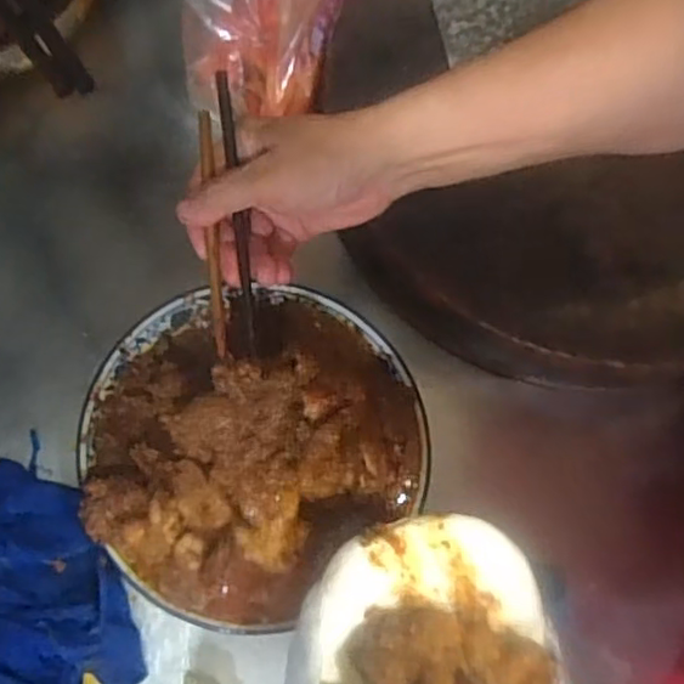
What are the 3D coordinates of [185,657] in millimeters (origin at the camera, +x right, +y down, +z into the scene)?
(-110, 220, 516)

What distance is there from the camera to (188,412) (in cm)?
43.5

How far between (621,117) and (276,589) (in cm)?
32.8

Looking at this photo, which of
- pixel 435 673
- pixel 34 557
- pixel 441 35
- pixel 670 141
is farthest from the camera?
pixel 441 35

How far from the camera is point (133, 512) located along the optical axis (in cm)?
43.5

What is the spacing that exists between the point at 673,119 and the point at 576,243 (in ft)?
0.462

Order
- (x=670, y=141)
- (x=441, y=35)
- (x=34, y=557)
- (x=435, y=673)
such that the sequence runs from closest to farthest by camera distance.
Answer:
(x=435, y=673), (x=670, y=141), (x=34, y=557), (x=441, y=35)

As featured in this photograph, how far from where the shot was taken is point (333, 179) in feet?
1.417

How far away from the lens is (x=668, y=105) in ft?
1.335

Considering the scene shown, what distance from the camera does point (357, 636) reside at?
373 millimetres

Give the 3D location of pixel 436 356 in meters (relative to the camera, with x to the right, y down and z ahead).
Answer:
(0.071, 0.011, 0.602)

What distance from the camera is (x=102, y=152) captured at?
0.596 meters

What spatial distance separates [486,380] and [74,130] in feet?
1.281

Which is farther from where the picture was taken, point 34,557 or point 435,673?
point 34,557

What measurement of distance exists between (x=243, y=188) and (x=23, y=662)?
0.347m

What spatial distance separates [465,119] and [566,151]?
2.38 inches

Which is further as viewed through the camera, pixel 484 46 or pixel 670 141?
pixel 484 46

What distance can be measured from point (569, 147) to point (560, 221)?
0.400 ft

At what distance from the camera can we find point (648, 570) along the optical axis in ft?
1.888

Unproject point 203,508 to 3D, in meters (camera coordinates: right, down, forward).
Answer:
(-0.085, 0.101, 0.449)

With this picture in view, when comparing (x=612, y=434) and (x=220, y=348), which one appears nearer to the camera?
(x=220, y=348)

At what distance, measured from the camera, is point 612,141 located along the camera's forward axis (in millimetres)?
427

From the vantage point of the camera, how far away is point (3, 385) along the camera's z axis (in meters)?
0.544
